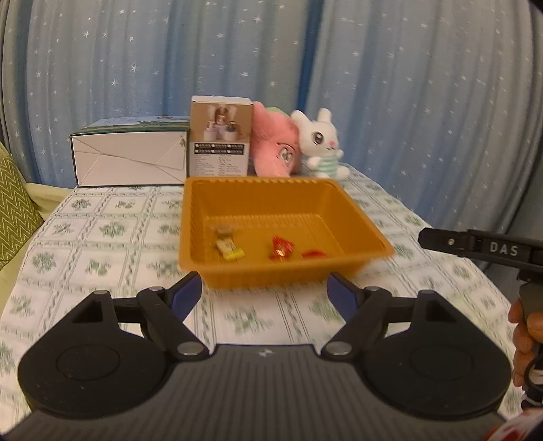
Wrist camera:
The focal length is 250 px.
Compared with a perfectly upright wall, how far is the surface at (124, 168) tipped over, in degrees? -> 6°
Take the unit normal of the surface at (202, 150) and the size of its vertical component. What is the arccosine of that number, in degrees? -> 88°
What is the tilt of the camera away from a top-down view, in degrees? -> 57°
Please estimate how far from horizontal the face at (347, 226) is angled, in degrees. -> 76°
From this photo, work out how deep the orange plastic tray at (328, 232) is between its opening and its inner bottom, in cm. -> 6.4 cm
